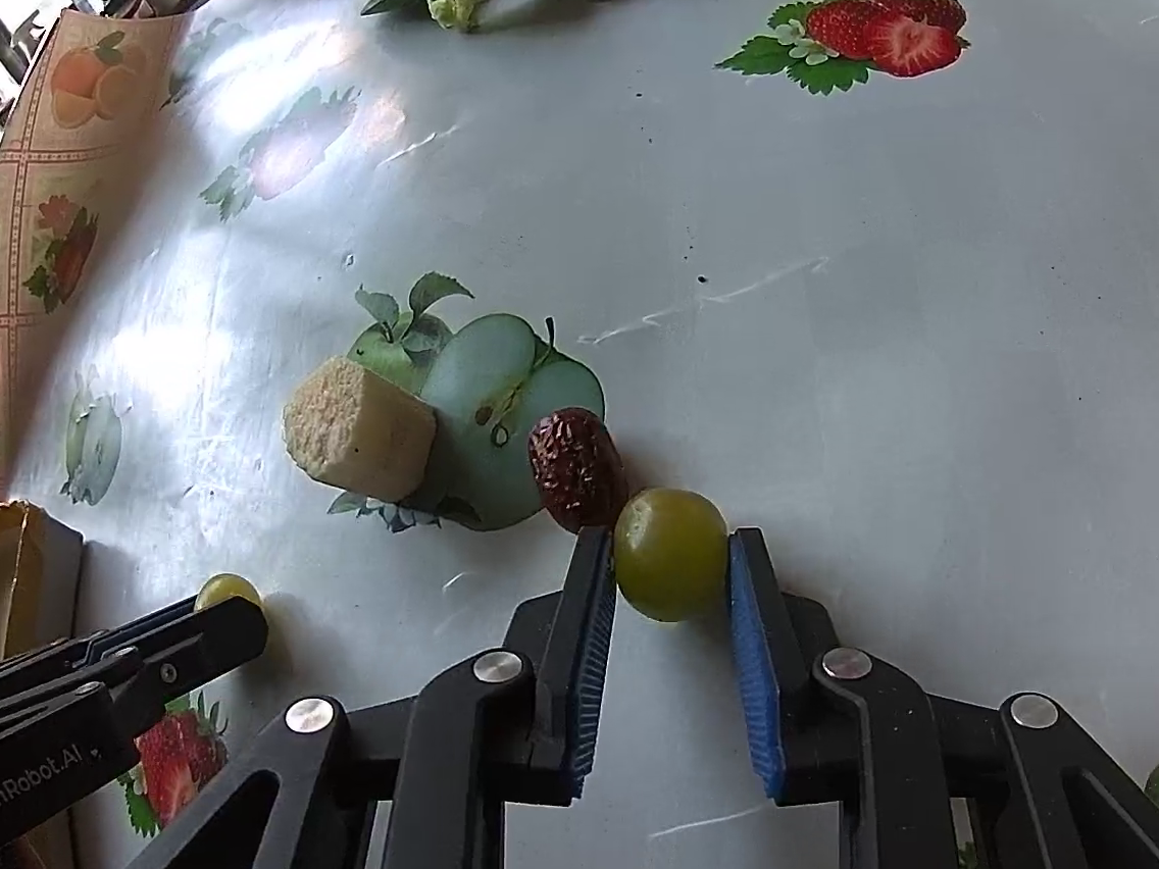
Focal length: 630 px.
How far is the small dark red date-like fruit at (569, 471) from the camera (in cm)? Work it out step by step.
Actual size ≈ 2.0 cm
Opposite edges: (536, 482), (619, 456)
Size in the image = sqrt((619 - 536)^2 + (482 - 456)^2) = 87 px
Distance = focal length * actual size / size in the image = 630 * 2.0 / 87 = 14.5 cm
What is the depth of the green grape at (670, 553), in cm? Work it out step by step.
Actual size ≈ 2.6 cm
Opposite edges: (670, 489), (670, 621)
Size in the image = 621 - 489 = 132 px
Distance = focal length * actual size / size in the image = 630 * 2.6 / 132 = 12.4 cm
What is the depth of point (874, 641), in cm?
11.3
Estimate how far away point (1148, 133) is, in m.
0.143
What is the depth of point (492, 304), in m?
0.178
